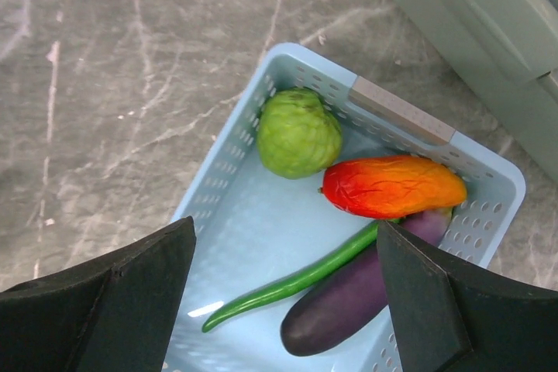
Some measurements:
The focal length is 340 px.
> With respect to the light blue basket at (269, 225), what is the relative position of the purple eggplant at (342, 304) along the camera's left/right, up/down and forward/back axes? Measure in inches.
right 2.5 inches / down 2.3 inches / back 1.7 inches
> Compared to the purple eggplant, is the lime-green fruit at (298, 135) down or up on screen?
up
